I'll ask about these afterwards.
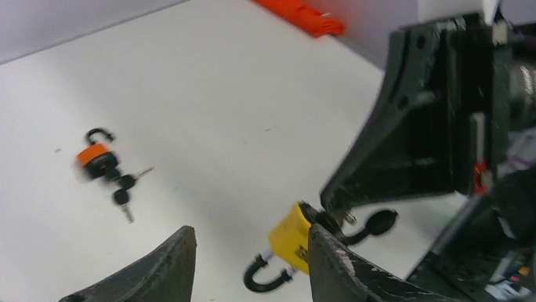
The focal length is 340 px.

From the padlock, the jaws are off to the right as seen in the photo.
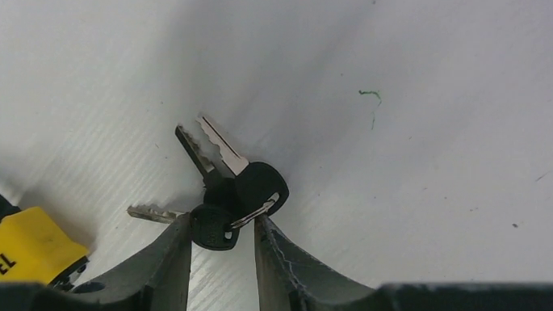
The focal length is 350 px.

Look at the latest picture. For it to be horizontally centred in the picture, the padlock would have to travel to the right.
